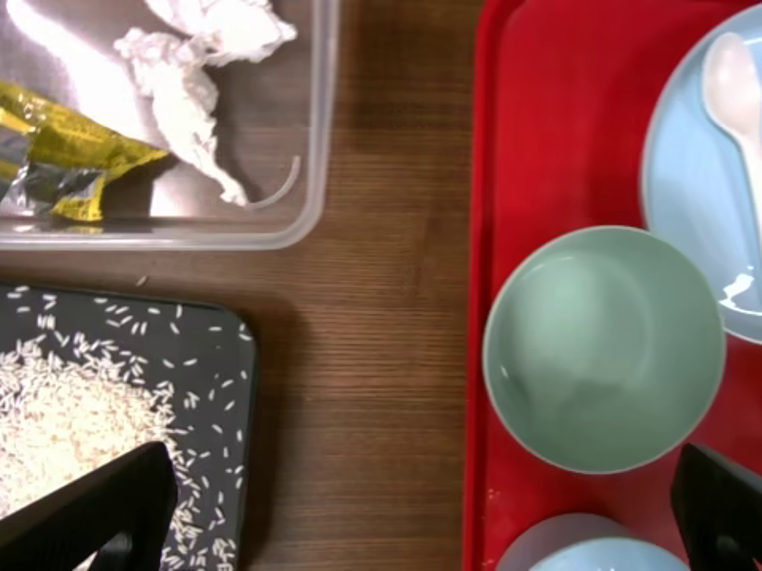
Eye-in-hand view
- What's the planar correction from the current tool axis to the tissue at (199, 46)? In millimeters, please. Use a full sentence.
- To line the gripper up with the tissue at (199, 46) in its own frame, it should move 109 millimeters left and 68 millimeters up.
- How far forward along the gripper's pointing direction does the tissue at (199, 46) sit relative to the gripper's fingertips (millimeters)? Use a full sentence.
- Along the gripper's pointing direction, the tissue at (199, 46) lies ahead of the fingertips by 198 millimeters.
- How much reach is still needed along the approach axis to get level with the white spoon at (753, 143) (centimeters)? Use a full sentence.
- Along where the gripper points, the separation between its tips and the white spoon at (753, 143) is 21.5 centimeters.
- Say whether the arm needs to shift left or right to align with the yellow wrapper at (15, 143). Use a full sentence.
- To bring the tool in line with the yellow wrapper at (15, 143), nudge it left.
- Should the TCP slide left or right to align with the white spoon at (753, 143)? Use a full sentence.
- Horizontally, the white spoon at (753, 143) is offset from the gripper to the right.
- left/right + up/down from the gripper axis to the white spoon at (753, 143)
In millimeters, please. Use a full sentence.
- The alignment correction needed for the white spoon at (753, 143) in the gripper's own frame is 178 millimeters right and 20 millimeters up.
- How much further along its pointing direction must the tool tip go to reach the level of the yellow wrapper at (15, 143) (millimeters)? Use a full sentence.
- The approach-axis offset between the TCP and the yellow wrapper at (15, 143) is 168 millimeters.
